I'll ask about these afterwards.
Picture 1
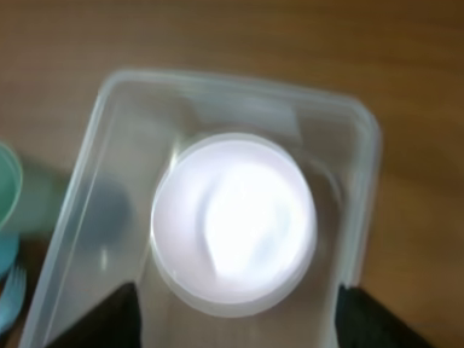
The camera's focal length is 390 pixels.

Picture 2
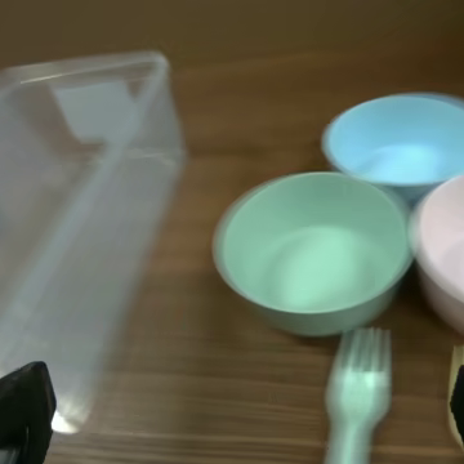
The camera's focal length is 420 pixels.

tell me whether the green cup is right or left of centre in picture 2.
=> right
